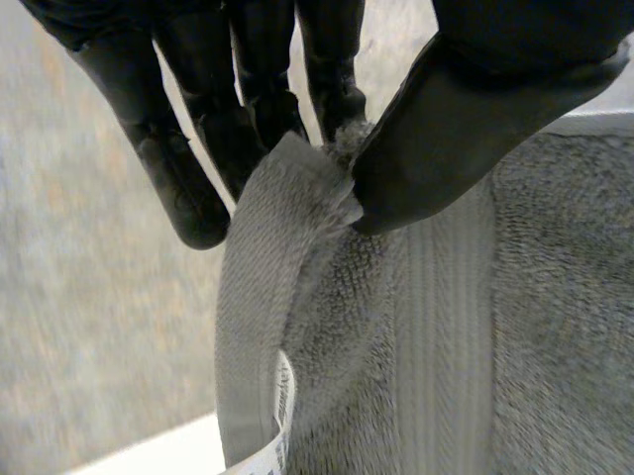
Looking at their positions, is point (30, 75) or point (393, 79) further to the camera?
point (393, 79)

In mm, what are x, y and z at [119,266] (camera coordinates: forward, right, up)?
(602, -309, -40)

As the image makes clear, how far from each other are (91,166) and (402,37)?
2.009ft

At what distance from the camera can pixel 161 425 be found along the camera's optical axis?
634mm

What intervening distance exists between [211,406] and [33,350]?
282 millimetres

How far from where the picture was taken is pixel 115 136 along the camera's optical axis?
59.2 centimetres

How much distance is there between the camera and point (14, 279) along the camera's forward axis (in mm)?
554

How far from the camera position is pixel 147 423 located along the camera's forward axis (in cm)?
62.6

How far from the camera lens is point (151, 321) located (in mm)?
621

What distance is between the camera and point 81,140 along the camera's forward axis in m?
0.58

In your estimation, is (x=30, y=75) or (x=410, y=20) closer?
(x=30, y=75)

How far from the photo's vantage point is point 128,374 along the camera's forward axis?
2.011 ft

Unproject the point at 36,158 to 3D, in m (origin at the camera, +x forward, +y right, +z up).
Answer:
(0.558, -0.408, 0.119)

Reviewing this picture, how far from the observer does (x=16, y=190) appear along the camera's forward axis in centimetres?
55.1

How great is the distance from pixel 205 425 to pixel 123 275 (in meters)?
0.28

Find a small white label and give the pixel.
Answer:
[282, 397]

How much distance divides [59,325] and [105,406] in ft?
0.48
